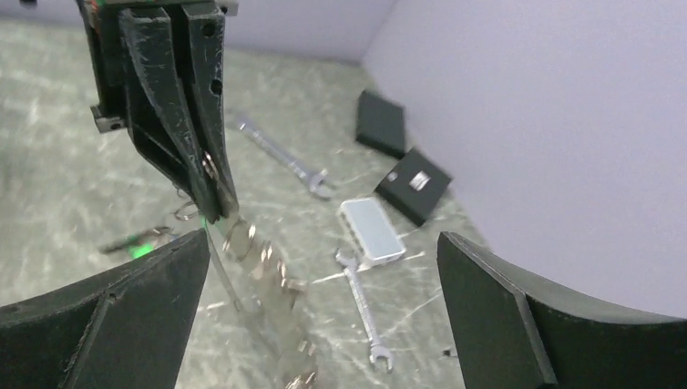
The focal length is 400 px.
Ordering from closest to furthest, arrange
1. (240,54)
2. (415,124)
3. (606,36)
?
(606,36) < (240,54) < (415,124)

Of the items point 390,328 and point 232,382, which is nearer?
point 232,382

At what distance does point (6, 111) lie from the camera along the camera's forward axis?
1.555 feet

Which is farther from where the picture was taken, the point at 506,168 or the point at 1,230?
the point at 506,168

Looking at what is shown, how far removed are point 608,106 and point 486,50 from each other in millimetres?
233

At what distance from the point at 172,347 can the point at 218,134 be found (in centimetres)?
14.7

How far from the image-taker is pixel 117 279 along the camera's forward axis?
97 mm

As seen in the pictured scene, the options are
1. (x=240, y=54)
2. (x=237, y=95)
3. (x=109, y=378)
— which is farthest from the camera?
(x=240, y=54)

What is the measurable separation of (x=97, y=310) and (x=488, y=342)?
9.0 cm

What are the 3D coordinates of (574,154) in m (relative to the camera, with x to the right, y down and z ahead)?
(0.351, -0.061, 0.600)

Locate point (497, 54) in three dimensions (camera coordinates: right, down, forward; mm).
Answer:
(271, -246, 691)

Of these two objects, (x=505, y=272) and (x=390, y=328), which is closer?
(x=505, y=272)

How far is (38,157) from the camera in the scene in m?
0.456

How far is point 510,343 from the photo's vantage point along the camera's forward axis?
0.286ft

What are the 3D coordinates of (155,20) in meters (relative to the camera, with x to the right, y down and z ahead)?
(-0.093, -0.086, 0.191)

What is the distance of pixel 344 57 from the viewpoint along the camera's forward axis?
3.122ft

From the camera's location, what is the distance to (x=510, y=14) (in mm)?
666

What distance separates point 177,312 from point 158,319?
12 millimetres

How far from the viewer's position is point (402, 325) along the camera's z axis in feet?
1.743

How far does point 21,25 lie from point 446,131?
728mm

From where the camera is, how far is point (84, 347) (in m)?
0.075

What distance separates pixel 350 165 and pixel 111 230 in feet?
1.272

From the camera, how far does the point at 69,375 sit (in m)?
0.071
